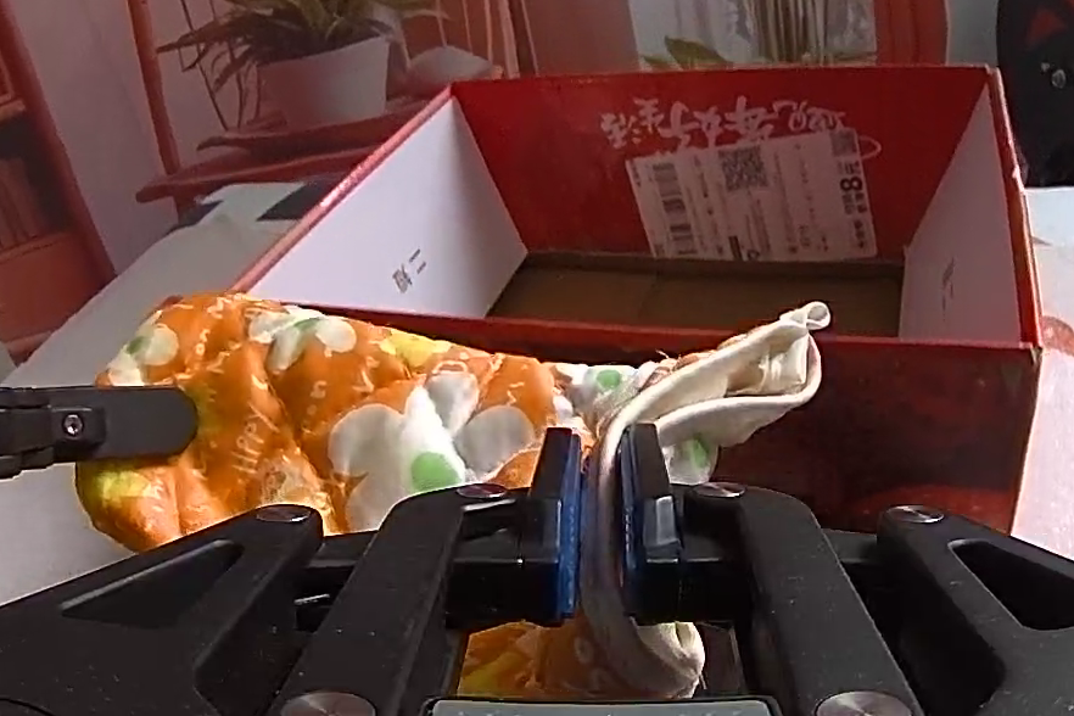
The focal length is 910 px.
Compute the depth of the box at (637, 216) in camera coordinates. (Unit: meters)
around 0.53 meters

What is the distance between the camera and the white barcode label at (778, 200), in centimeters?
around 49 centimeters

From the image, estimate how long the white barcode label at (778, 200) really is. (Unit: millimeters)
around 129 millimeters

